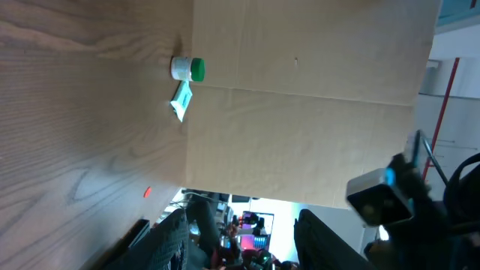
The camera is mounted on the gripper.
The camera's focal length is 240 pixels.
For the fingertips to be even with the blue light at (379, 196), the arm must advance 0.092 m.
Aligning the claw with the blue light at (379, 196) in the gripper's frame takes 0.118 m to the right and 0.066 m down.
